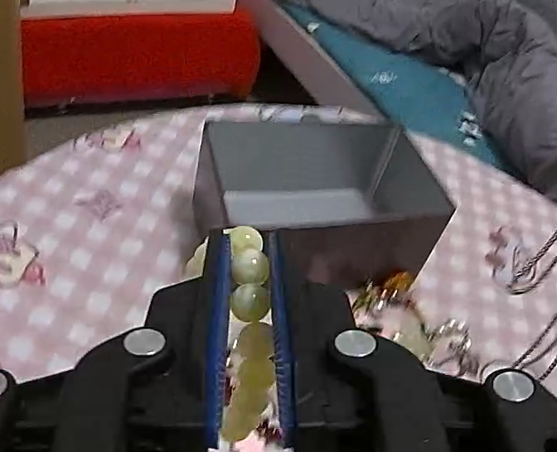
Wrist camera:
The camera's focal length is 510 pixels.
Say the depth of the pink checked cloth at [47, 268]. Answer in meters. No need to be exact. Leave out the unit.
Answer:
0.28
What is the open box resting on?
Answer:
The open box is on a pink and white checked cloth.
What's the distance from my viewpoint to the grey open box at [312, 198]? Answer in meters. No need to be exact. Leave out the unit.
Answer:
0.38
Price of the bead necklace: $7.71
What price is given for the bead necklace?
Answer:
$7.71
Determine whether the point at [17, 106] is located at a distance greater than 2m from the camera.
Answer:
no
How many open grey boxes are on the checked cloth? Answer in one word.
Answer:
One
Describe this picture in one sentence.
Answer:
A gripper holds a string of pale round beads in front of an open grey box on a pink and white checked cloth, with more jewellery lying nearby.
